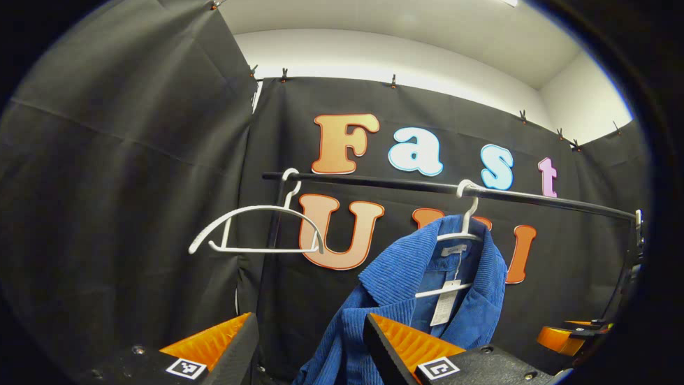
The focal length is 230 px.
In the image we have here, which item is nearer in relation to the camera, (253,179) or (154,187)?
(154,187)

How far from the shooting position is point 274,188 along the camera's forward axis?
0.92m

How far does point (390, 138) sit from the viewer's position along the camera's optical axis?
2.969 ft

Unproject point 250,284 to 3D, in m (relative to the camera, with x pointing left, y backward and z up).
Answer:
(0.395, -0.845, -0.456)

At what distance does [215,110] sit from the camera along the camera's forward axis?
66.8 centimetres

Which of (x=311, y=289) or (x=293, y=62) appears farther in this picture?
(x=293, y=62)

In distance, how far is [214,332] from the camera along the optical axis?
8.6 centimetres

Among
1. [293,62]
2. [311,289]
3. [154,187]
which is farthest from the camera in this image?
[293,62]

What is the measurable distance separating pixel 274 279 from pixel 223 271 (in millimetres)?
231

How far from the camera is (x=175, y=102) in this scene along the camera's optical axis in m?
0.43

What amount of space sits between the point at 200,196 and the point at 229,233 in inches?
9.25

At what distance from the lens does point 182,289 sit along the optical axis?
0.51 metres

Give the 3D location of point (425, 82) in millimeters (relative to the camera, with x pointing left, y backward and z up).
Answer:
(-493, -1080, 715)

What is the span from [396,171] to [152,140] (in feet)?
2.71

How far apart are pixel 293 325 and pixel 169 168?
2.867 feet

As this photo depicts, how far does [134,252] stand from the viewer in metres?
0.33

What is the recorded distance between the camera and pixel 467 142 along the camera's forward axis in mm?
906

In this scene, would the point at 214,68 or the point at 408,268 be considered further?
the point at 214,68

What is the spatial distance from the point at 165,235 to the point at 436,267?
65.0cm

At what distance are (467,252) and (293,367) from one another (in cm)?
108.5

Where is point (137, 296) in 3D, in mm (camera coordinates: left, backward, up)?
(495, -315, -285)

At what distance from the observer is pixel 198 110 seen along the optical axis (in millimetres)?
560

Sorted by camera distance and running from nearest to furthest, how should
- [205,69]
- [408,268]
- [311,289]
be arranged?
[408,268]
[205,69]
[311,289]
